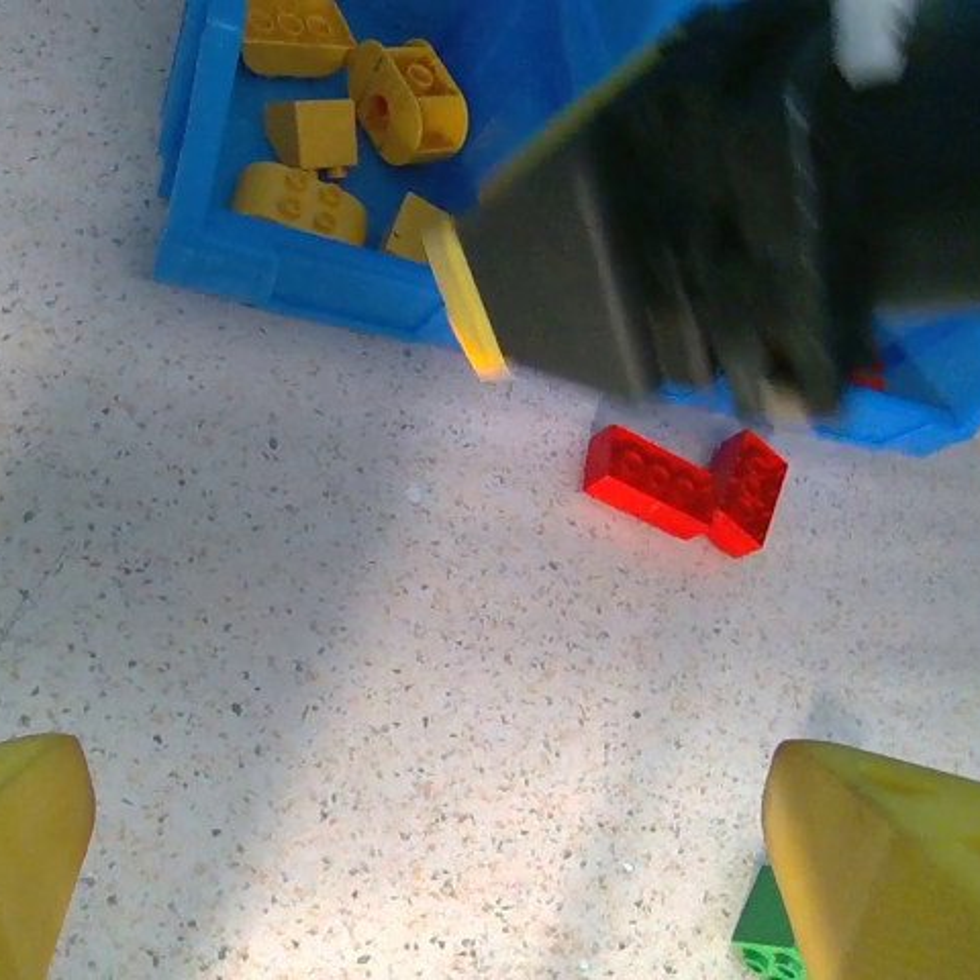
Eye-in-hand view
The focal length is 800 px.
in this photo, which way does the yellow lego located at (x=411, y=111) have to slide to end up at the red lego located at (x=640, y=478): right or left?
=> right
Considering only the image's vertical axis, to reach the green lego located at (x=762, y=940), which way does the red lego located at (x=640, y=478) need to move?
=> down
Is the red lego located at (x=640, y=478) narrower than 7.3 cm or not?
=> yep
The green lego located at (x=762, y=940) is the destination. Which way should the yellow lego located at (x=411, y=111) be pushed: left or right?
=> right
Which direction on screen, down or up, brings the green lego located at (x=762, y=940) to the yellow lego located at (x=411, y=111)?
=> up
